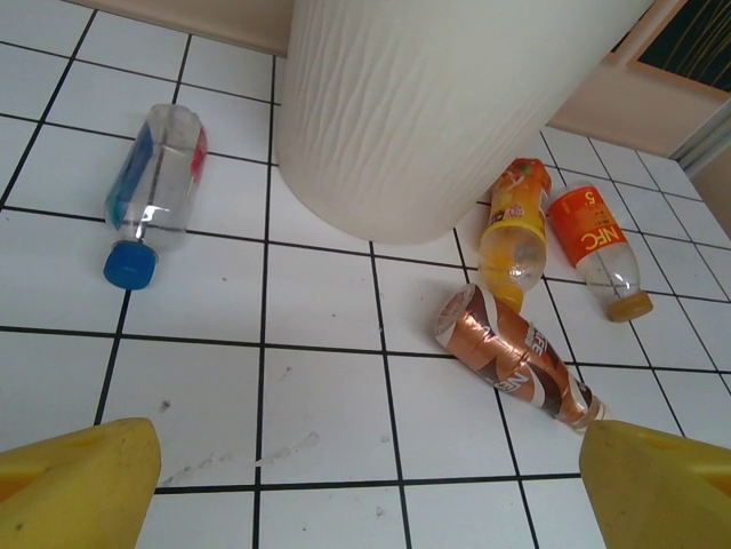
Would shifting the gripper slightly leftward, as seen by the camera, bring it nearer to the yellow bottle at x=513, y=235?
No.

Suppose a hand presses on the camera-view left side of the crumpled brown bottle at x=514, y=360 and shoves it sideways; will the crumpled brown bottle at x=514, y=360 go toward the gripper or away from the gripper?
Away from the gripper.

If you cropped rows off the bottom of the photo one at a time, which of the crumpled brown bottle at x=514, y=360 or the yellow bottle at x=513, y=235 would disappear first?
The crumpled brown bottle.

